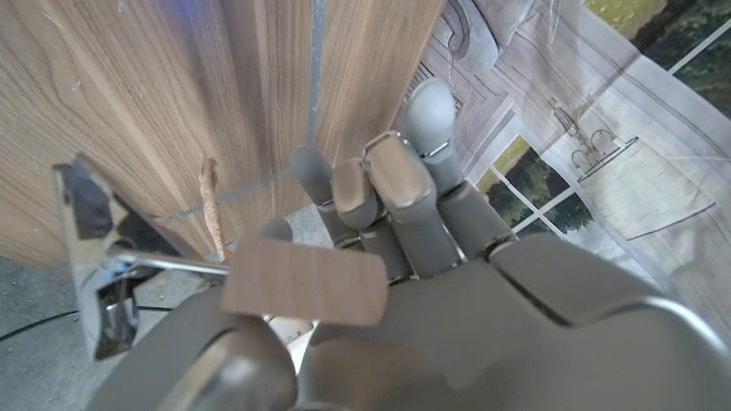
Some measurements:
point (553,198) further than 100 centimeters from cam no
point (399,107) further than 44 centimeters from cam yes
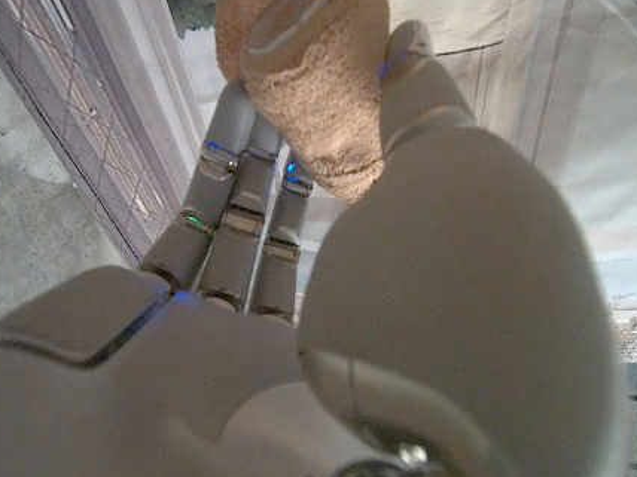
point (95,121) further than 76 centimeters from cam no
point (496,67) further than 20 centimeters from cam yes
